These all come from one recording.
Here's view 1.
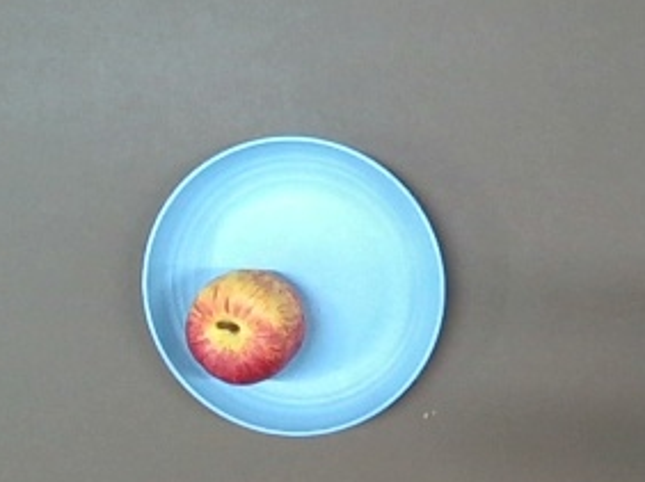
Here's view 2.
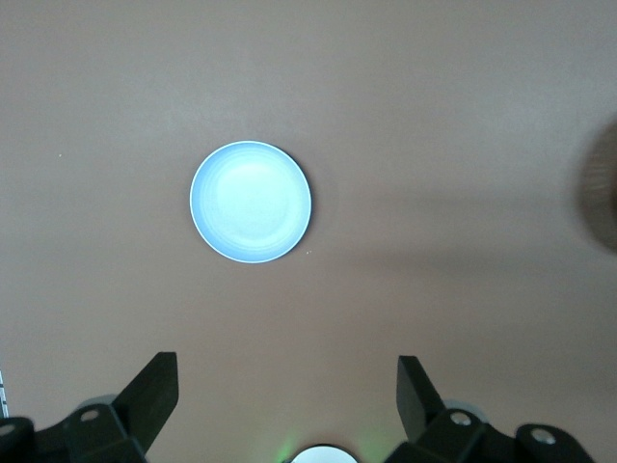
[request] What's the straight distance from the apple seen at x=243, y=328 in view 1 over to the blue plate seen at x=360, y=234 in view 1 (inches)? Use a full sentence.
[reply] The 3D distance between the apple seen at x=243, y=328 in view 1 and the blue plate seen at x=360, y=234 in view 1 comes to 4.1 inches.
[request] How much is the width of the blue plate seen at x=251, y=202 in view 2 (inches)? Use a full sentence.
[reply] The blue plate seen at x=251, y=202 in view 2 has a width of 7.9 inches.
